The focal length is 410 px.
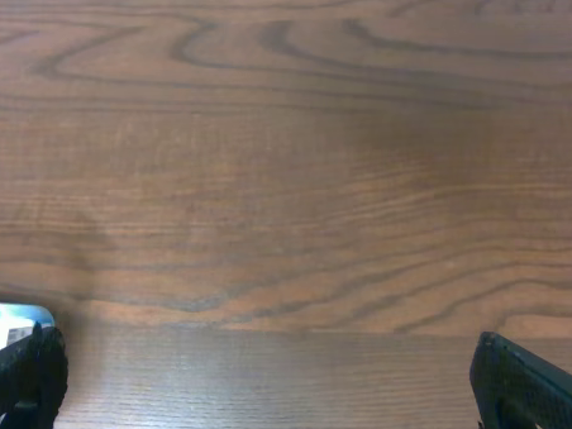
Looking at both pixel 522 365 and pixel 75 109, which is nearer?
pixel 522 365

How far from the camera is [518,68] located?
372mm

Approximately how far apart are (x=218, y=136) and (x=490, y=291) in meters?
0.263

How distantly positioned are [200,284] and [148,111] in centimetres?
16.9

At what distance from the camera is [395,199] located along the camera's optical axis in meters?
0.351

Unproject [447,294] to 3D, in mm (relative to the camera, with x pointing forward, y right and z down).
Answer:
(331, 128, 63)

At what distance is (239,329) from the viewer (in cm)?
33.2

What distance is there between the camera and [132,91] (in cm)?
38.5

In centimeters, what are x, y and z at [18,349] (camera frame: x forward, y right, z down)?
(7.7, -5.2, 2.6)

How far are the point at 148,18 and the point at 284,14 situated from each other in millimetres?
135

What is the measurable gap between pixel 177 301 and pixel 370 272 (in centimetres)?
16.1

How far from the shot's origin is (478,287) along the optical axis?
0.331 meters

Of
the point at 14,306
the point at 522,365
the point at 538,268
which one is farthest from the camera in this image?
the point at 538,268

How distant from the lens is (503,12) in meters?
0.385

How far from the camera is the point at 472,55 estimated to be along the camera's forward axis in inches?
14.85

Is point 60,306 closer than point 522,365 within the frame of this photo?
No

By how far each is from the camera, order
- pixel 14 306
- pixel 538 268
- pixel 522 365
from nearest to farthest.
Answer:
pixel 522 365, pixel 14 306, pixel 538 268

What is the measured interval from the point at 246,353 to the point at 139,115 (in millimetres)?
235

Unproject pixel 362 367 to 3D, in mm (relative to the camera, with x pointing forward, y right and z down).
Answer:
(322, 59, 119)

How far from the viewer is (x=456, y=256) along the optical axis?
0.338 m

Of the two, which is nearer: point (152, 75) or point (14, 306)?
point (14, 306)

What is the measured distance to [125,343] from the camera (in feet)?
1.095

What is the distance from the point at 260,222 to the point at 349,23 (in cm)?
20.9
